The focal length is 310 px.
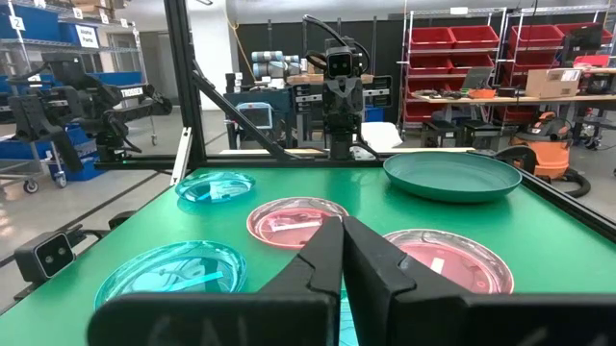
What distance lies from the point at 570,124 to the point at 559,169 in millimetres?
501

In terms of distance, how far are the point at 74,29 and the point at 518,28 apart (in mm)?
5191

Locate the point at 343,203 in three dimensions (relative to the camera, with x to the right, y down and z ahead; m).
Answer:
(0.060, 0.050, 0.560)

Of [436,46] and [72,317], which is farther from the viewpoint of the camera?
[436,46]

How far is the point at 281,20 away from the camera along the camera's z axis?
4034mm

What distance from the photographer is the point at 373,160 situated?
74.9 centimetres

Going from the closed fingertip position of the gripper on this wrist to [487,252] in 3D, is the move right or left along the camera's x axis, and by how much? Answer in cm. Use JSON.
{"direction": "right", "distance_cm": 21.0}

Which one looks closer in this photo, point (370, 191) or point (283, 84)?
point (370, 191)

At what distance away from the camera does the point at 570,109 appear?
2.686 m

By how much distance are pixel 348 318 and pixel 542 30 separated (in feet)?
15.687

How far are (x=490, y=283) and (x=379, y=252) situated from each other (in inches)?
13.20

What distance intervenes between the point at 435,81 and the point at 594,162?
1.845m

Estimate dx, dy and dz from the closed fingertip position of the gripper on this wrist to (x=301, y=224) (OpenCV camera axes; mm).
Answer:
(-23, 58, 377)

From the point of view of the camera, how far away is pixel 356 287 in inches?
3.30

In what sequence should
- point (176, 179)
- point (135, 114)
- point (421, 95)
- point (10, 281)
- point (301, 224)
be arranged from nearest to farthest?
point (301, 224)
point (176, 179)
point (135, 114)
point (10, 281)
point (421, 95)

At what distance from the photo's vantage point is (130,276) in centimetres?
36.3

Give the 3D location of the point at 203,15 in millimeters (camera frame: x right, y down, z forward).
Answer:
(-1500, -2259, 4371)

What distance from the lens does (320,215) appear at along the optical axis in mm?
509

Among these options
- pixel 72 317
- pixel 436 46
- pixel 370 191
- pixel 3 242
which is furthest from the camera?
pixel 436 46

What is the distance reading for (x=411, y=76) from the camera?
153.71 inches

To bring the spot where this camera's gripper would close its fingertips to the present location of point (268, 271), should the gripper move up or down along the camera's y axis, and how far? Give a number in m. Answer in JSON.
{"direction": "down", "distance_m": 0.098}

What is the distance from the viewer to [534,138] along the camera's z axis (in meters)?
2.555

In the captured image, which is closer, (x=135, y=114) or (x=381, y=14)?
(x=135, y=114)

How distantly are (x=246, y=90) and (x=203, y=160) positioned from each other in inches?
88.92

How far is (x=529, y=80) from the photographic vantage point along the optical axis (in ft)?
8.816

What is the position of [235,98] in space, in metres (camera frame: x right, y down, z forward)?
(-0.655, -0.679, 2.745)

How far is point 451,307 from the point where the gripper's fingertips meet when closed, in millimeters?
71
